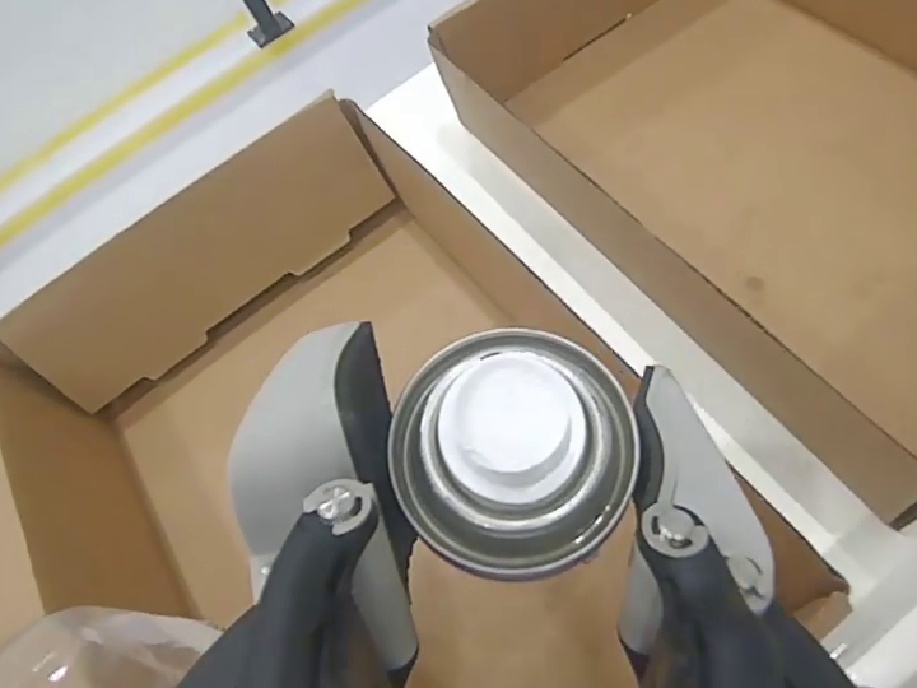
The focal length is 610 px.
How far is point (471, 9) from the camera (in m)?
0.325
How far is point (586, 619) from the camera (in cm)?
23.8
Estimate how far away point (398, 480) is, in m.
0.111
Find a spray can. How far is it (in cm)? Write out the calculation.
Position in the image: (512, 436)
Edges: (392, 424), (633, 484)
Size in the image = √((633 − 392)² + (484 − 424)²) = 248 px
Actual size ≈ 4.6 cm
Distance = focal length × actual size / size in the image = 610 × 4.6 / 248 = 11.3 cm
